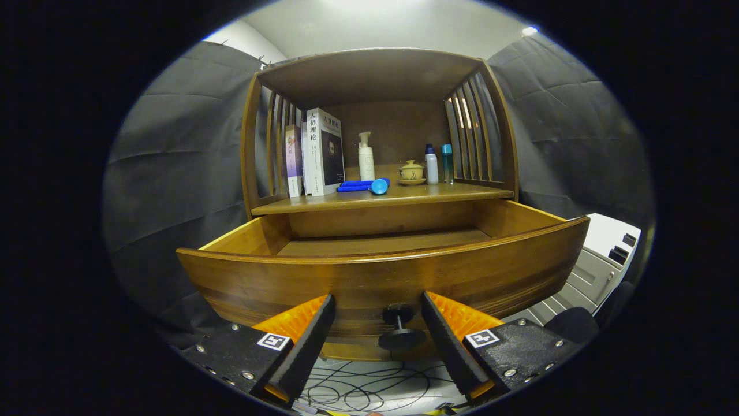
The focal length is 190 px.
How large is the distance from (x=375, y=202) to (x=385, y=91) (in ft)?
1.558

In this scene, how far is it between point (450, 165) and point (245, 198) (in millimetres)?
570

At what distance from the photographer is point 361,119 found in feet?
1.969

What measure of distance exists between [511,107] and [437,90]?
90.7 centimetres

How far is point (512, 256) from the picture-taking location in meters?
0.137

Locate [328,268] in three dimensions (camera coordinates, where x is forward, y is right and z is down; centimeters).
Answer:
(13.7, -3.6, 4.6)

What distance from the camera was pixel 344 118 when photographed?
59.9 cm

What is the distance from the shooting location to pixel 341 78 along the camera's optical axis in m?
0.376

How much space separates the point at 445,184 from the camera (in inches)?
20.88

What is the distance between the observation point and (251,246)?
0.279m

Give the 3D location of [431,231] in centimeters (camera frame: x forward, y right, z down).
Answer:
(45.6, 14.1, 4.7)

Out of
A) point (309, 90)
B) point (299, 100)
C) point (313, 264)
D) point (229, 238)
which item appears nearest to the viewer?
point (313, 264)

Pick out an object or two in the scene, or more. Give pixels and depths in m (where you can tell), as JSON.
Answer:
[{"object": "white pump bottle", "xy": [366, 157], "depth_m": 0.534}, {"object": "white cabinet", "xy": [594, 265]}, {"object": "small lidded tea bowl", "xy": [411, 172], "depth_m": 0.525}, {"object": "slatted wooden hutch stand books", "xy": [314, 153], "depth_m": 0.436}, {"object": "countertop", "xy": [426, 196], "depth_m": 0.317}]

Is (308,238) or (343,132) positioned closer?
(308,238)

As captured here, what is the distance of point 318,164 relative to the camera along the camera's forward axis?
442 mm

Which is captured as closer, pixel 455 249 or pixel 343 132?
pixel 455 249

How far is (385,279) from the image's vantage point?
0.139 meters

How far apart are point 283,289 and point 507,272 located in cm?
20.9
